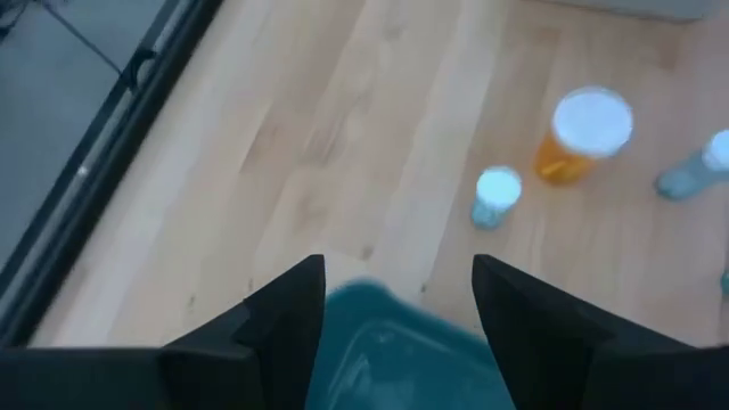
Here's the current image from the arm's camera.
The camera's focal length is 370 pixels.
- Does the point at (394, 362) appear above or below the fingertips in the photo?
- Below.
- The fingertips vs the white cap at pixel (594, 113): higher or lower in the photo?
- Lower.
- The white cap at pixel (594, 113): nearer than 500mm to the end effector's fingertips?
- Yes.
